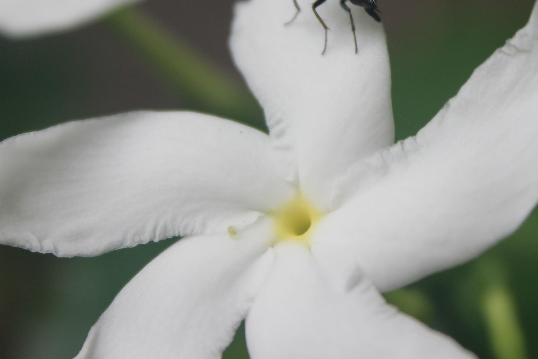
> From where this photo was taken, how far away is the green stem at (185, 66)?
About 8.8 cm.
> Find the distance between the white flower petal at (102, 190) and the camera.
About 6.0 cm.
> Straight-line distance, the white flower petal at (102, 190) to the green stem at (185, 66)?
About 2.9 cm.
